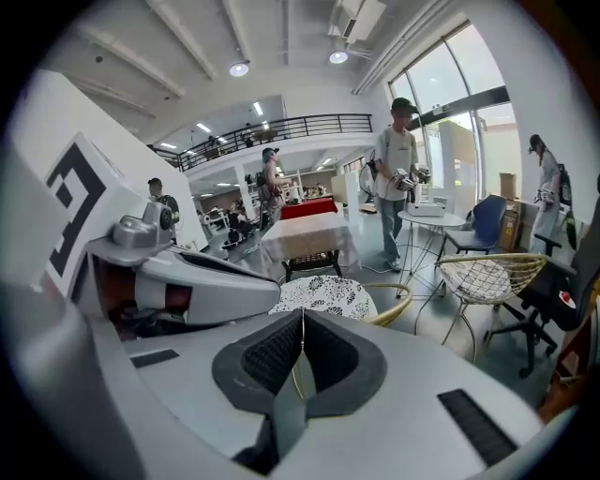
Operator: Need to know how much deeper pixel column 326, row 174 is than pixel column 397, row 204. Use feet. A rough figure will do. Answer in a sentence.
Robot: Compared with pixel column 397, row 204, pixel column 326, row 174 is farther from the lens by 14 ft.
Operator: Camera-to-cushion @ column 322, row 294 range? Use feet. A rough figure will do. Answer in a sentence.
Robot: The cushion @ column 322, row 294 appears at a camera distance of 2 ft.
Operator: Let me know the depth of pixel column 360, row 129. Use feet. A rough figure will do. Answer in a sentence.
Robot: The camera is separated from pixel column 360, row 129 by 14 ft.
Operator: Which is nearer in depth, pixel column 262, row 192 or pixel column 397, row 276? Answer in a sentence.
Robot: Of pixel column 397, row 276 and pixel column 262, row 192, the one nearer the lens is pixel column 397, row 276.
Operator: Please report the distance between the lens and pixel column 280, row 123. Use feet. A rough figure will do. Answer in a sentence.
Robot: The camera is separated from pixel column 280, row 123 by 13 ft.
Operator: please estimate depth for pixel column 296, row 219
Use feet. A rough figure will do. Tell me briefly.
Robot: The scene depth at pixel column 296, row 219 is 5 ft.
